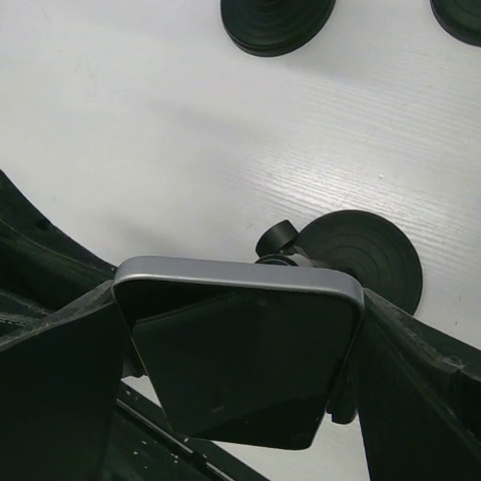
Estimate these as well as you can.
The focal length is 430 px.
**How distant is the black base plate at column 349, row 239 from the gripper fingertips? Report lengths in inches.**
8.9 inches in a straight line.

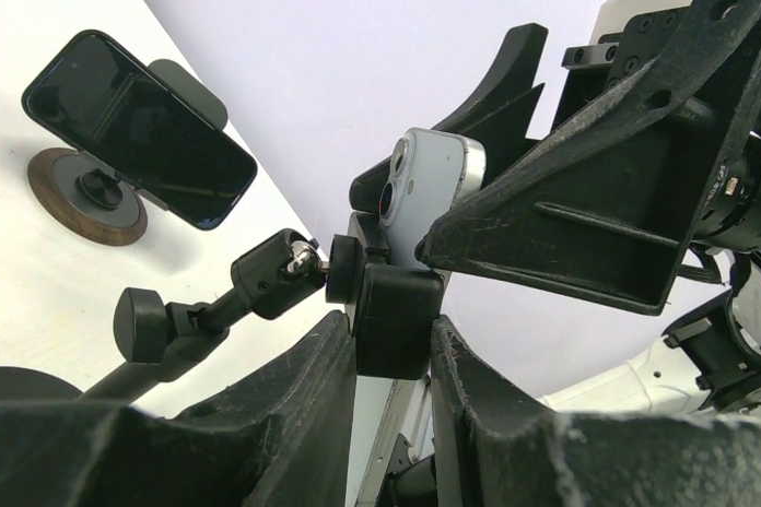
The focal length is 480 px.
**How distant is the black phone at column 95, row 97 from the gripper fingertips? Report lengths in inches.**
11.7 inches in a straight line.

